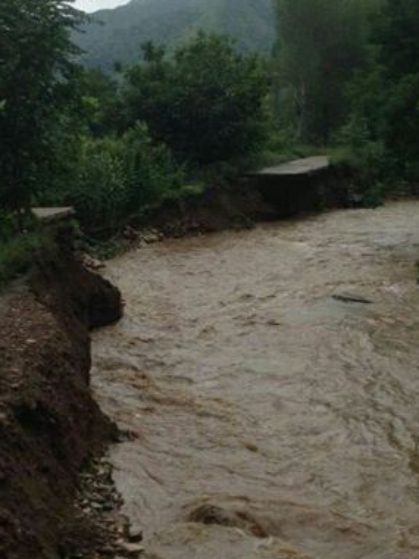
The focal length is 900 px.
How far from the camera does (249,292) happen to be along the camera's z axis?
1473 cm

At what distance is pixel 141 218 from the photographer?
20564 mm

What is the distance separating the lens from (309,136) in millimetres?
40211

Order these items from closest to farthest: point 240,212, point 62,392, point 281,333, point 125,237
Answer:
point 62,392 → point 281,333 → point 125,237 → point 240,212

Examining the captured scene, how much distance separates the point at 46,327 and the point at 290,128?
32.9 m

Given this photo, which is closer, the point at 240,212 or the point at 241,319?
the point at 241,319

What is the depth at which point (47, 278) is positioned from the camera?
1011 centimetres

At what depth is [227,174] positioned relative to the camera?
80.0 ft

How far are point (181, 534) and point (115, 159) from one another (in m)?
15.5

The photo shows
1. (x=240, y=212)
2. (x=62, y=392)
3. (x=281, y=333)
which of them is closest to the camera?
(x=62, y=392)

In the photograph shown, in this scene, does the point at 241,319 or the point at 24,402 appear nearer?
the point at 24,402

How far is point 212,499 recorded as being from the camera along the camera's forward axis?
661cm

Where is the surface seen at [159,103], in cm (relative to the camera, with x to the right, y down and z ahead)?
(-137, -475, 2456)

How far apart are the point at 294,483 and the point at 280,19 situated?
3572 centimetres

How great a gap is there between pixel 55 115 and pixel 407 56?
1806 cm

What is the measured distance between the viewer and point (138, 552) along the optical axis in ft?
18.3

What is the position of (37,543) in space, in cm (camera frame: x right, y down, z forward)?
(-93, 143, 475)

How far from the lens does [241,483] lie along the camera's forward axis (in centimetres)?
695

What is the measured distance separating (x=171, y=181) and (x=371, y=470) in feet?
50.9

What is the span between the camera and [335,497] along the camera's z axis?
6.70 meters

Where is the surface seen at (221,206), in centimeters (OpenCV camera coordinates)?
(29, -186, 2325)

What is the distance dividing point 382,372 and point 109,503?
4521 mm

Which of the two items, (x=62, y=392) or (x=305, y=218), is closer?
(x=62, y=392)
